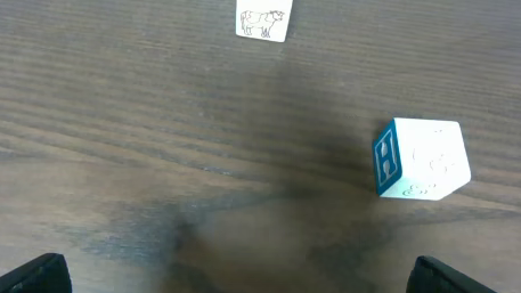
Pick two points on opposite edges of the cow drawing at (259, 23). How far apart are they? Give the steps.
Real span: about 2.0 cm
Endpoints: (241, 23), (274, 23)
Apparent span = 274 - 241 = 33 px
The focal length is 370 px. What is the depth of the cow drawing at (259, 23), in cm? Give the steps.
Distance = focal length * real span / apparent span = 370 * 2.0 / 33 = 22.4 cm
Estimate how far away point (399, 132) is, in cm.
16.8
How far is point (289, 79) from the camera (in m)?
0.217
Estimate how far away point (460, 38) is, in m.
0.235
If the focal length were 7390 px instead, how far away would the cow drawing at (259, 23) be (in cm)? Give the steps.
Distance = focal length * real span / apparent span = 7390 * 2.0 / 33 = 447.9 cm
